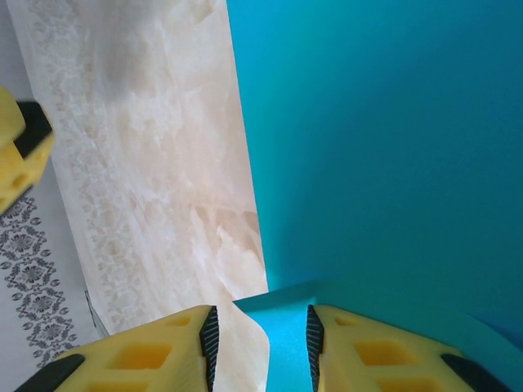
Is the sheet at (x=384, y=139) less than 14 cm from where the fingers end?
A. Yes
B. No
A
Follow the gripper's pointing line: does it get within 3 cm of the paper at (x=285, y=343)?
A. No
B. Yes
B
